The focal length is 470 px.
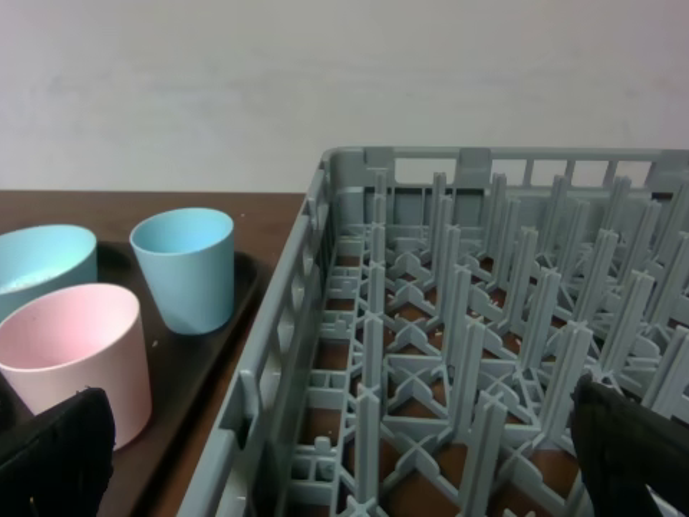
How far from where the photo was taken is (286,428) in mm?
255

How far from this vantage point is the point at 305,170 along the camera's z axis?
2.021 feet

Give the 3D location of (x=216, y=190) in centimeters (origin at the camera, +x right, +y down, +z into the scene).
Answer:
(-17.8, -9.4, 64.0)

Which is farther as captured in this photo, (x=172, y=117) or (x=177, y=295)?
(x=172, y=117)

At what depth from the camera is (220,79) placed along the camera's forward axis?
56.4 centimetres

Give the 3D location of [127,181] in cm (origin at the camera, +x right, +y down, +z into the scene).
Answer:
(-30.5, -10.8, 64.4)

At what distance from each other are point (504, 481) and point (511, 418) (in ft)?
0.15

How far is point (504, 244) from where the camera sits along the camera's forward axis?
0.41 meters

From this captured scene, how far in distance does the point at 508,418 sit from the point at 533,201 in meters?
0.26

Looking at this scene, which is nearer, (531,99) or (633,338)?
(633,338)

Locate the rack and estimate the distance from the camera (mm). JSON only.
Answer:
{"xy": [526, 358], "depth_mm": 317}

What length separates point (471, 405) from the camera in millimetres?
272

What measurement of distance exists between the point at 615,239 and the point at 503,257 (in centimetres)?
9.7

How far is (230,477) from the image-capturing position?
0.578 feet

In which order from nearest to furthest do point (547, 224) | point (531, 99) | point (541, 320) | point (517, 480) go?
point (517, 480), point (541, 320), point (547, 224), point (531, 99)

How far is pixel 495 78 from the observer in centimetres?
54.2

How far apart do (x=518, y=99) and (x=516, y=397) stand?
1.275 ft

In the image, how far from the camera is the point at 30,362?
26.4 cm
